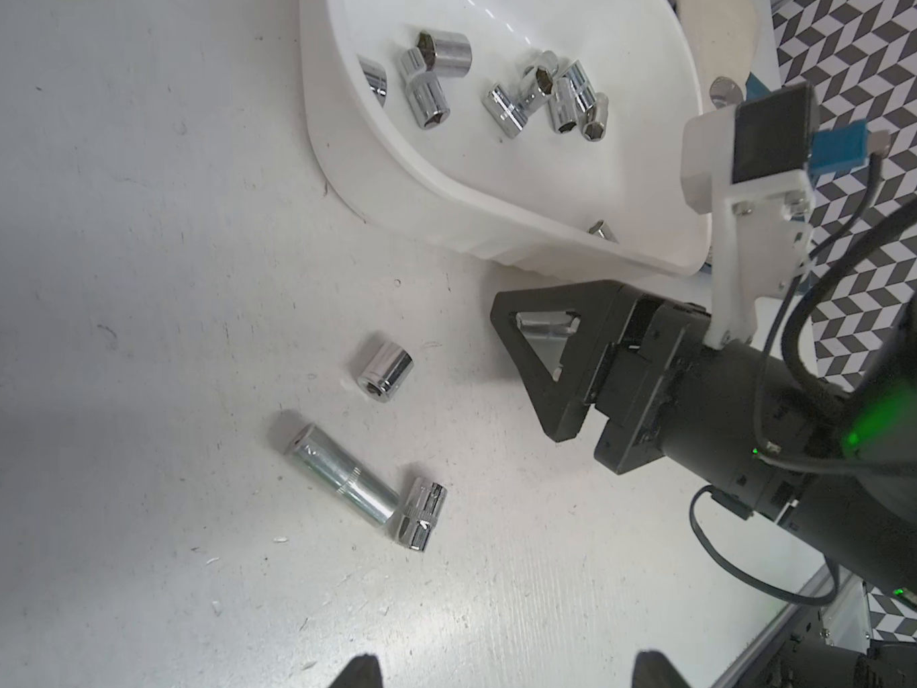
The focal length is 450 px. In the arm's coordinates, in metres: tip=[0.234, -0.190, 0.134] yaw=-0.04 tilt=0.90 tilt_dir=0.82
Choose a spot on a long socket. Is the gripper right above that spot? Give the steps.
Long socket: pixel (341, 483)
Going straight down, the gripper lands at: (295, 572)
Error right in the picture: about 0.015 m
Error up in the picture: about 0.034 m
Picture right, in the arm's axes = (cos(yaw), sin(yaw)) = (cos(-0.04), sin(-0.04)) = (0.999, -0.040)
Picture up, in the arm's axes = (-sin(yaw), cos(yaw)) = (0.040, 0.999)
Move = error right * picture right + error up * picture up = 0.015 * (0.999, -0.040) + 0.034 * (0.040, 0.999) = (0.016, 0.033) m
Goal = tip + move = (0.234, -0.190) + (0.016, 0.033) = (0.250, -0.157) m
Length of the move = sqrt(0.016^2 + 0.033^2) = 0.037 m
Lined up (within 0.02 m)? 0.037 >= 0.02, so no
